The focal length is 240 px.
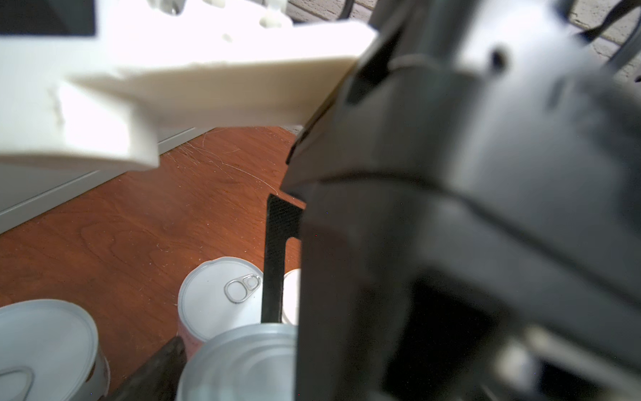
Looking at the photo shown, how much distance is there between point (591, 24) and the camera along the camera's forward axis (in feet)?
1.531

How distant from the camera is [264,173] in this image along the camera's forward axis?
17.98 inches

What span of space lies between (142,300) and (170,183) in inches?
6.92

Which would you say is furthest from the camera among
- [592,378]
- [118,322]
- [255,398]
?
[118,322]

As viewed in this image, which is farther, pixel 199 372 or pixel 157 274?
pixel 157 274

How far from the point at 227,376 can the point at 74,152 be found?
0.069 m

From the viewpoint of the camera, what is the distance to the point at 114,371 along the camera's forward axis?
0.177m

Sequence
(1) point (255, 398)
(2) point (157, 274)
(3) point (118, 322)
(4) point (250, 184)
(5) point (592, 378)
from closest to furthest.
(5) point (592, 378), (1) point (255, 398), (3) point (118, 322), (2) point (157, 274), (4) point (250, 184)

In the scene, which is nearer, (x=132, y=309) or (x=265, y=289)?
(x=265, y=289)

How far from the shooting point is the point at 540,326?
0.081 feet

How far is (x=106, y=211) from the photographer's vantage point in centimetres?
27.4

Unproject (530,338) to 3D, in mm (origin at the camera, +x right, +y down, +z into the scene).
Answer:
(21, 13, 26)

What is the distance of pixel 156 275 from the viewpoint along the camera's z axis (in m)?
0.244

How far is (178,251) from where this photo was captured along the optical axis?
27.2 centimetres

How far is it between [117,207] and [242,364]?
0.309 m

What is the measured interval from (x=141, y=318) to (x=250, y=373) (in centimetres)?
20.4

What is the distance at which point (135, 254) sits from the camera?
25.1 centimetres

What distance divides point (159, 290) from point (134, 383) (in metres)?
0.206

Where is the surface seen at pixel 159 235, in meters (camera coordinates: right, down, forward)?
(-0.195, 0.039, 0.278)

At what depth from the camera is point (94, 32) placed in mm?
45

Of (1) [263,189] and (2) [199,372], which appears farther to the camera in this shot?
(1) [263,189]

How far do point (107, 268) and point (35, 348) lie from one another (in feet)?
0.372

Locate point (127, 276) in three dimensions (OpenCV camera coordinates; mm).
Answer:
(-196, 72, 231)
